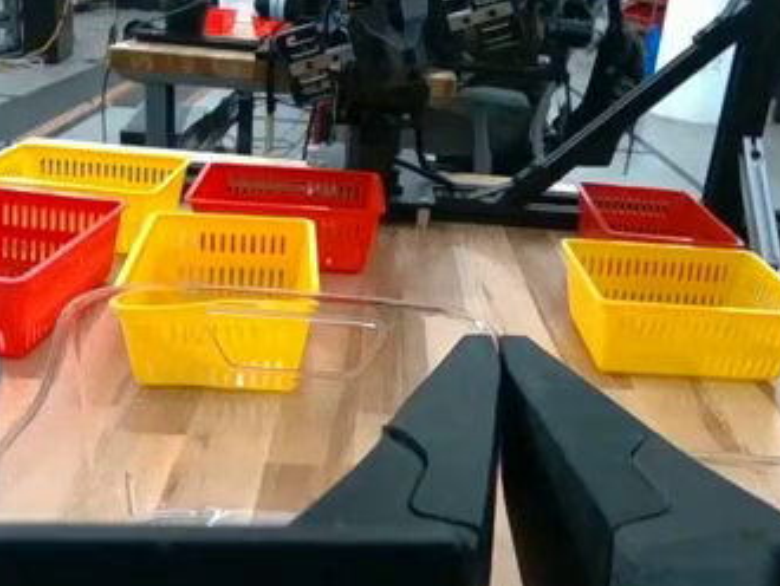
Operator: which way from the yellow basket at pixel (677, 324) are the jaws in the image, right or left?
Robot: left
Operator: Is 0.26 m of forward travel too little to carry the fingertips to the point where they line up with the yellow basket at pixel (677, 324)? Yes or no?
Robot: yes
